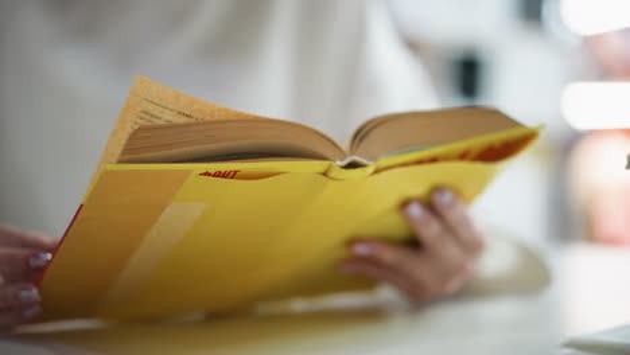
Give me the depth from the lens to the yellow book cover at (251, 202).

41.5 centimeters

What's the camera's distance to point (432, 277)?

53.5 centimeters

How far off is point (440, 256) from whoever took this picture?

52.4 centimeters

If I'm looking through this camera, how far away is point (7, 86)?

57.8 centimeters

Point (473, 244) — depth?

53.3 centimeters

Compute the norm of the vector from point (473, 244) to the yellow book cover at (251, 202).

18.4 centimeters

